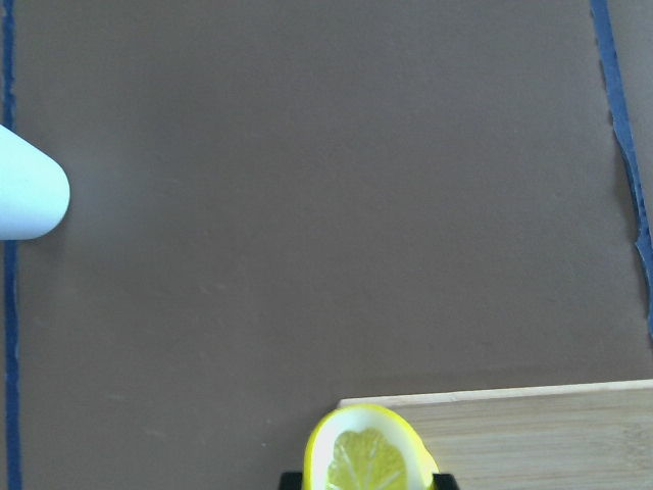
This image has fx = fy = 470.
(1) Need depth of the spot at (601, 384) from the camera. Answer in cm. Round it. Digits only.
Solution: 27
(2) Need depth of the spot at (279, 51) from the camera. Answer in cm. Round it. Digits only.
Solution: 31
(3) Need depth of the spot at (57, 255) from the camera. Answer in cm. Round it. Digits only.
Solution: 31
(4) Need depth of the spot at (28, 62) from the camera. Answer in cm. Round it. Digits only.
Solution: 33
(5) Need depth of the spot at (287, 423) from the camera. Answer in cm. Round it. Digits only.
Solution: 29
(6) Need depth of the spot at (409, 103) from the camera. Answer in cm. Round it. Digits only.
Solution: 30
